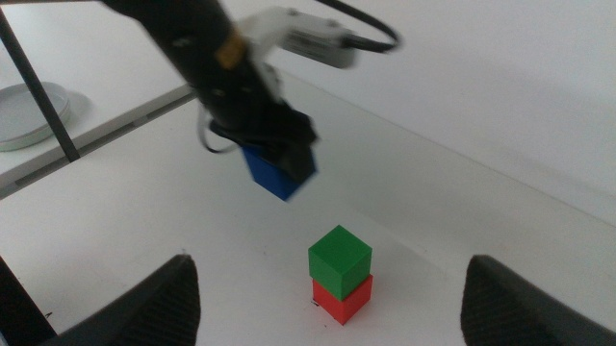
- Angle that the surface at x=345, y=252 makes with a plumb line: 89°
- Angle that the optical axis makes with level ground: 43°
